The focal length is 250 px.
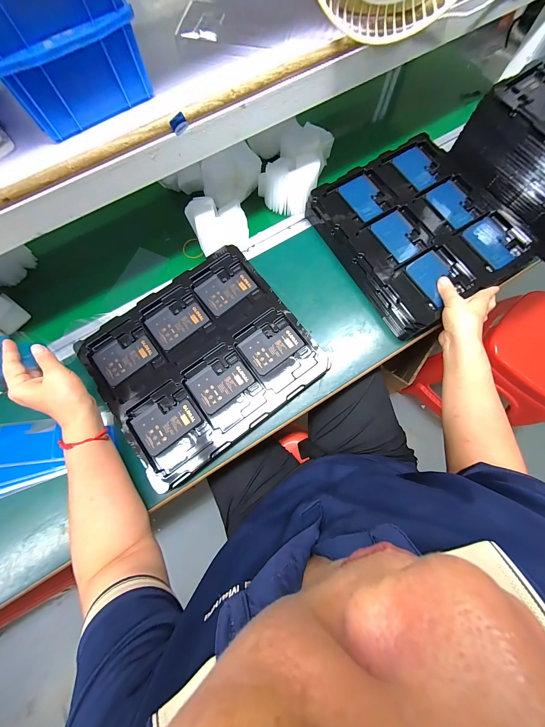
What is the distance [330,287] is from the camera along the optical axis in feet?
1.543

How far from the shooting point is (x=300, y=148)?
1.616ft

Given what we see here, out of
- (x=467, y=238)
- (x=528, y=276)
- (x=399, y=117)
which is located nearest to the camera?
(x=467, y=238)

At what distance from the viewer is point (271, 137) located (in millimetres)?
526

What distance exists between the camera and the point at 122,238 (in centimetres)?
53.1

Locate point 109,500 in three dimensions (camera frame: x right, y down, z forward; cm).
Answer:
(-21.7, 18.3, 33.8)

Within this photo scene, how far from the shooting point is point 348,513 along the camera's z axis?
0.257 metres

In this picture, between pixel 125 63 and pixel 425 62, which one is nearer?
pixel 125 63

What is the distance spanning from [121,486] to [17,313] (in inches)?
14.82

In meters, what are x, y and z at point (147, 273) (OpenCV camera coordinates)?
(-0.242, -0.175, 0.491)

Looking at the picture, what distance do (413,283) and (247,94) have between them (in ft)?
1.155

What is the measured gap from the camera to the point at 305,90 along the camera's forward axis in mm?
328

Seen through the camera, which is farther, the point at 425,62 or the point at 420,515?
the point at 425,62

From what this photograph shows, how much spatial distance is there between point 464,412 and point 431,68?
0.905 meters

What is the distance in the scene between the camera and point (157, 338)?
419 mm

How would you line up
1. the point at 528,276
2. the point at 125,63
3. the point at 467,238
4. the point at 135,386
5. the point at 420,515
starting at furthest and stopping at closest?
the point at 528,276 → the point at 467,238 → the point at 135,386 → the point at 125,63 → the point at 420,515

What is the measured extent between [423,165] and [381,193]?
11.1 centimetres

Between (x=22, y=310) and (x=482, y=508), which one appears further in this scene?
(x=22, y=310)

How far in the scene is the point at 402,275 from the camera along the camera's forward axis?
0.438m

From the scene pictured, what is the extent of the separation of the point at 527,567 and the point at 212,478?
52.8 centimetres

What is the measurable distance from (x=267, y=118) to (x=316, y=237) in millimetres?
208

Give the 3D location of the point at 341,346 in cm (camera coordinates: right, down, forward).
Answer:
(12.2, -3.0, 44.9)

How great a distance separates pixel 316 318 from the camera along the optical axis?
459mm
